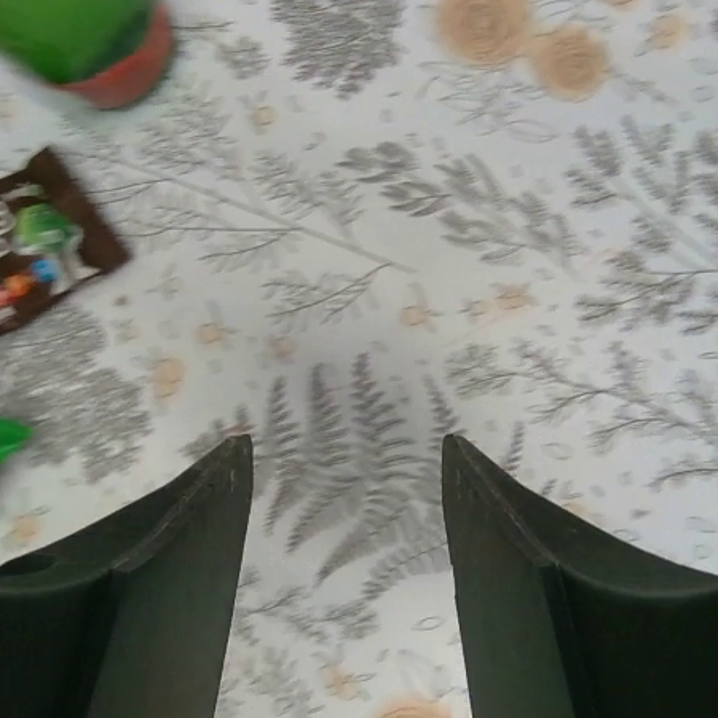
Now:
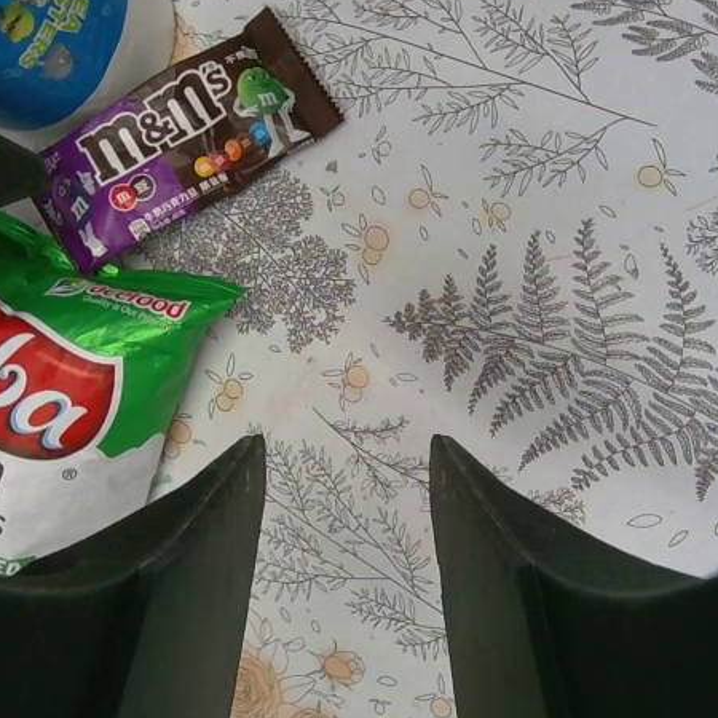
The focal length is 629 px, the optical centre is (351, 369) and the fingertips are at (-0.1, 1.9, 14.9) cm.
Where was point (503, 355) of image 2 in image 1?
[295, 479]
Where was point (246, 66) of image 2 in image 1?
[29, 203]
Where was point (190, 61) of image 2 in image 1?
out of view
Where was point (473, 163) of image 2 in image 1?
[257, 301]
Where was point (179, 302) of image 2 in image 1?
out of view
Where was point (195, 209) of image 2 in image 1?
out of view
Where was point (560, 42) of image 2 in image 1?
[330, 194]
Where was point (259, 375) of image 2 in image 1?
[54, 509]
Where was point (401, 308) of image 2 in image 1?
[197, 438]
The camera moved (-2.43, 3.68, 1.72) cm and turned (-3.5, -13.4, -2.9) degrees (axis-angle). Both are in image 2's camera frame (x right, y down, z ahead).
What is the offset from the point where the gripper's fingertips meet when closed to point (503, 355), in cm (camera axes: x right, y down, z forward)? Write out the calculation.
In image 1: (295, 479)
Lens distortion: small
Corrected for the turn = (295, 479) rotated by (3.5, 13.4, 2.9) degrees = (438, 441)
Disparity in y = 441 − 355 = 86 px
Pixels from centre = 441 − 369 = 72 px
Depth = (focal length × move down − pixels from centre × move ahead) / disparity = (629 × 3.68 − 72 × 1.72) / 86 = (2314.72 − 123.84) / 86 = 2190.88 / 86 = 25.5 cm
Right of the camera = (x − centre x) × depth / focal length = (503 − 351) × 25.5 / 629 = 6.2 cm
Down from the camera = (y − centre y) × depth / focal length = (355 − 369) × 25.5 / 629 = -0.6 cm
From the fingertips = (right, down, depth) − fingertips = (6.2, -0.6, 25.5) − (-0.1, 1.9, 14.9) = (6.3, -2.5, 10.6) cm
Would closing now pinch that exact spot? no
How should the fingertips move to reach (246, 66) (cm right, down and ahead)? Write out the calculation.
In image 1: (29, 203)
Lens distortion: small
Corrected for the turn = (29, 203) rotated by (3.5, 13.4, 2.9) degrees = (202, 165)
Disparity in y = 165 − 66 = 99 px
Pixels from centre = 165 − 369 = -204 px
Depth = (focal length × move down − pixels from centre × move ahead) / disparity = (629 × 3.68 − (-204) × 1.72) / 99 = (2314.72 − (-350.88)) / 99 = 2665.6 / 99 = 26.9 cm
Right of the camera = (x − centre x) × depth / focal length = (246 − 351) × 26.9 / 629 = -4.5 cm
Down from the camera = (y − centre y) × depth / focal length = (66 − 369) × 26.9 / 629 = -13.0 cm
From the fingertips = (right, down, depth) − fingertips = (-4.5, -13.0, 26.9) − (-0.1, 1.9, 14.9) = (-4.4, -14.9, 12.0) cm
Would closing now pinch that exact spot? no
